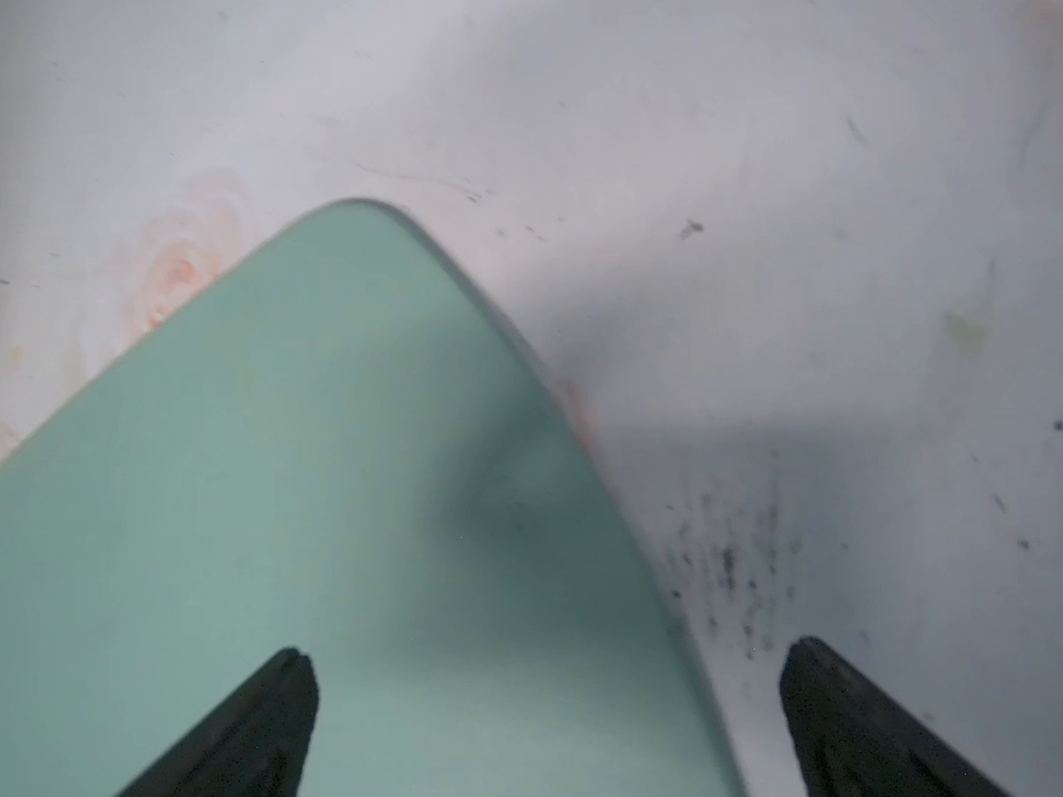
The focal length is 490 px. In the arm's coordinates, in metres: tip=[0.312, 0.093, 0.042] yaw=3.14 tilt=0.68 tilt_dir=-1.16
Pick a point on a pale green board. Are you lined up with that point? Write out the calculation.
Pale green board: pixel (318, 478)
Where the gripper would land if lowered vertically: (575, 610)
Gap right in the image ~ -0.082 m
Gap up in the image ~ 0.029 m
Image right, in the arm's axes = (cos(yaw), sin(yaw)) = (cos(3.14), sin(3.14)) = (-1.000, 0.002)
Image up, in the arm's axes = (-sin(yaw), cos(yaw)) = (-0.002, -1.000)
Move = gap right * image right + gap up * image up = -0.082 * (-1.000, 0.002) + 0.029 * (-0.002, -1.000) = (0.082, -0.029) m
Target = tip + move = (0.312, 0.093) + (0.082, -0.029) = (0.394, 0.064) m
Distance to move = sqrt(0.082**2 + (-0.029)**2) = 0.087 m
Lined up (within 0.02 m)? 0.087 >= 0.02, so no
